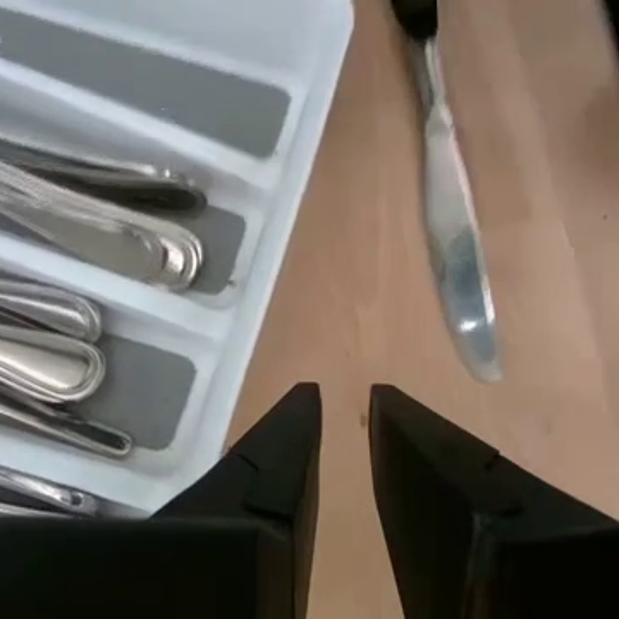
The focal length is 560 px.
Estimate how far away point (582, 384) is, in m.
0.21
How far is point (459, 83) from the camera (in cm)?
24.5
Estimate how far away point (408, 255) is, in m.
0.22
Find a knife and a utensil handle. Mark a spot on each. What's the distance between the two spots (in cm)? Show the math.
Knife: pixel (449, 200), depth: about 22.8 cm
Utensil handle: pixel (86, 435), depth: about 18.8 cm
Gap across the image: about 16.1 cm
Depth gap = 22.8 - 18.8 = 4.0 cm
Straight-line distance = sqrt(gap across the image^2 + depth gap^2) = sqrt(16.1^2 + 4.0^2) = 16.6 cm
